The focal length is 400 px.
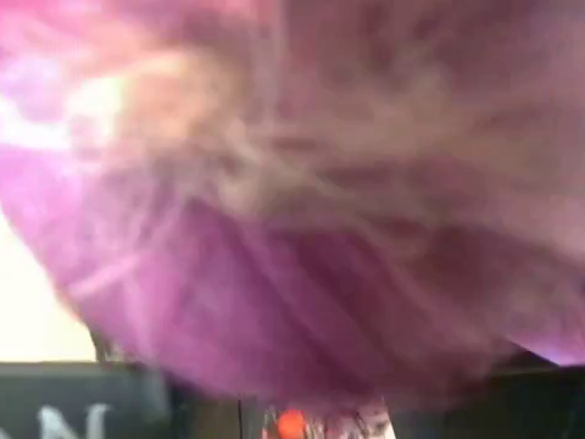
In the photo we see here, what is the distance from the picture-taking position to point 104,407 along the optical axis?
1.41 inches

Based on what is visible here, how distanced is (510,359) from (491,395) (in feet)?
0.044

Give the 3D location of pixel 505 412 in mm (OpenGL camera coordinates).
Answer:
(24, -22, -45)

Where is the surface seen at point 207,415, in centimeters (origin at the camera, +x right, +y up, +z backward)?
(-1.1, -2.5, -4.9)

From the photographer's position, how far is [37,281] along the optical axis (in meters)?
0.387

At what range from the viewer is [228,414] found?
59mm

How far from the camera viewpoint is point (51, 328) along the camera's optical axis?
0.373 m

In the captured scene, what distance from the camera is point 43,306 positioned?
14.93 inches

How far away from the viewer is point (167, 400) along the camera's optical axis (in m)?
0.037

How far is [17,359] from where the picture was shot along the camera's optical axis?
14.01 inches

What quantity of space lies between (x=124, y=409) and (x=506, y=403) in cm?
4.1

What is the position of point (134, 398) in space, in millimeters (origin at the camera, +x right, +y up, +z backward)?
(-14, -16, -35)

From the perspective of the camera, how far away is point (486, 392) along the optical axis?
0.163ft

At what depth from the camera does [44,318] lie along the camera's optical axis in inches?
14.76
